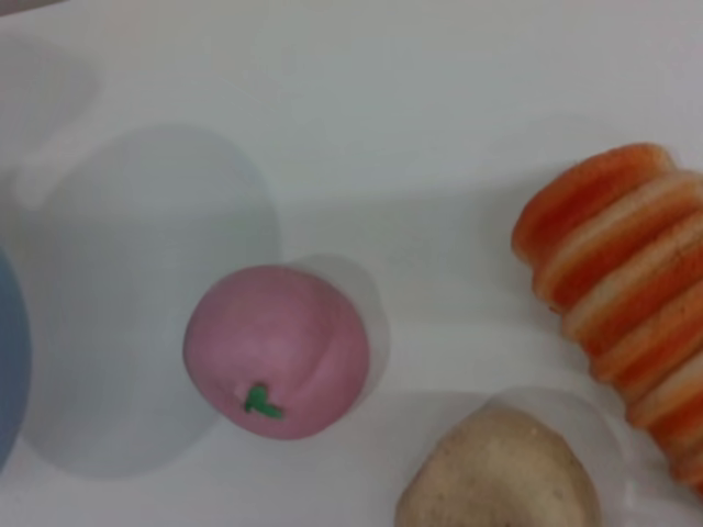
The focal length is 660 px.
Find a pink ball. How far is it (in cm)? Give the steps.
Location: (277, 346)
Edges: (196, 310), (359, 392)
Apparent size = √((359 - 196)² + (392 - 310)²) = 182 px
Physical size ≈ 6.3 cm
Depth = focal length × physical size / apparent size = 660 × 6.3 / 182 = 22.8 cm
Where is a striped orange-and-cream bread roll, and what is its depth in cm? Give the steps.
Location: (594, 183)
Edges: (511, 246), (655, 145)
Apparent size = √((655 - 511)² + (246 - 145)²) = 176 px
Physical size ≈ 5.2 cm
Depth = focal length × physical size / apparent size = 660 × 5.2 / 176 = 19.5 cm
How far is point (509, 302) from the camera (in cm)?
23.8
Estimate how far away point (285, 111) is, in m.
0.295
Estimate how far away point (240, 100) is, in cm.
30.6
